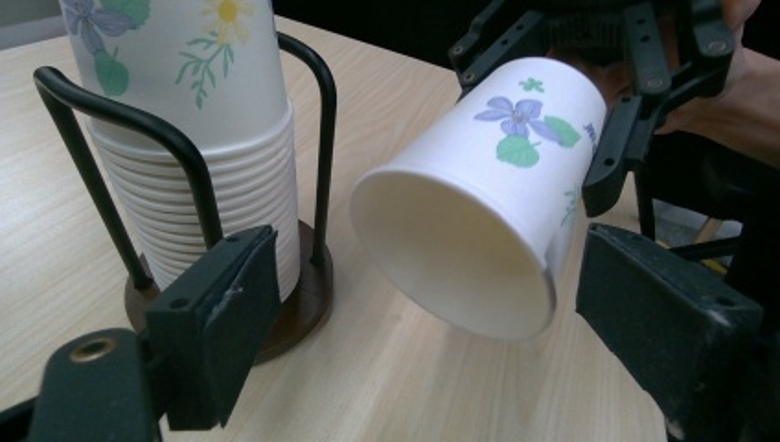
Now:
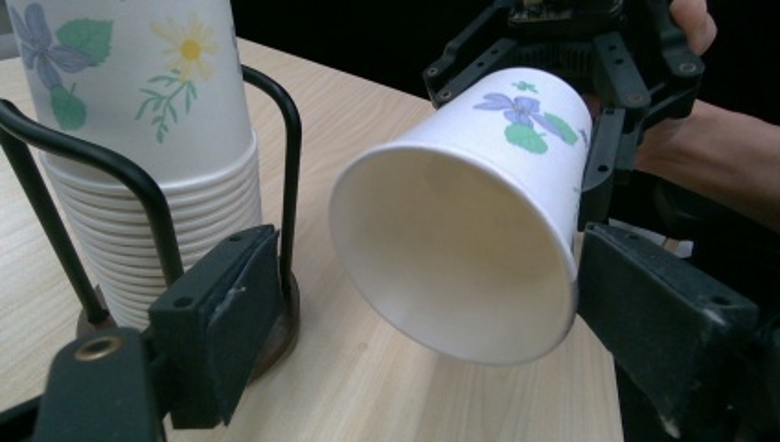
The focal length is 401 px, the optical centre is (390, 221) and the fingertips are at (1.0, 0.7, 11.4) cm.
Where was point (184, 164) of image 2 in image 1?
[223, 130]
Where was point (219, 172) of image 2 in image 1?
[257, 138]
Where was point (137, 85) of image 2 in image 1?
[176, 48]
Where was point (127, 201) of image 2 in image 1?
[170, 168]
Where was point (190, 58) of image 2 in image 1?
[227, 19]
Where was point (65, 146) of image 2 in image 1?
[109, 111]
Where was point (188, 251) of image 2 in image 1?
[228, 219]
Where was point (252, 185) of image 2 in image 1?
[288, 153]
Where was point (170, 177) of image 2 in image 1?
[210, 143]
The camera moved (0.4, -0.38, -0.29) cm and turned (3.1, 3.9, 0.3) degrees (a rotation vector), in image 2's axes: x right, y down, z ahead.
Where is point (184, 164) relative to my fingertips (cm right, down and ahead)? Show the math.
In image 1: (223, 130)
Lens distortion: small, but the point shifts too little to triangulate reliably
Depth by eye ≈ 13.2 cm
Right of the camera = (x − centre x) × depth ÷ focal length = (184 − 390) × 13.2 ÷ 401 = -6.8 cm
Down from the camera = (y − centre y) × depth ÷ focal length = (164 − 221) × 13.2 ÷ 401 = -1.9 cm
From the fingertips = (right, down, depth) − fingertips = (-6.8, -1.9, 13.2) − (1.0, 0.7, 11.4) = (-7.8, -2.6, 1.8) cm
Between the fingers? no
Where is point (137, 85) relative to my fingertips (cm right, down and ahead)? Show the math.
In image 1: (176, 48)
Lens distortion: small
With the camera's turn undone = (176, 48) rotated by (-3.1, -3.9, -0.3) degrees = (144, 68)
Disparity in y = 68 − 85 = -17 px
Pixels from centre = 68 − 221 = -153 px
Depth = (focal length × move down − pixels from centre × move ahead) ÷ disparity = (401 × (-0.38) − (-153) × (-0.29)) ÷ (-17) = (-152.38 − 44.37) ÷ (-17) = -196.75 ÷ (-17) = 11.6 cm
Right of the camera = (x − centre x) × depth ÷ focal length = (137 − 390) × 11.6 ÷ 401 = -7.3 cm
Down from the camera = (y − centre y) × depth ÷ focal length = (85 − 221) × 11.6 ÷ 401 = -3.9 cm
From the fingertips = (right, down, depth) − fingertips = (-7.3, -3.9, 11.6) − (1.0, 0.7, 11.4) = (-8.3, -4.6, 0.2) cm
Between the fingers? no
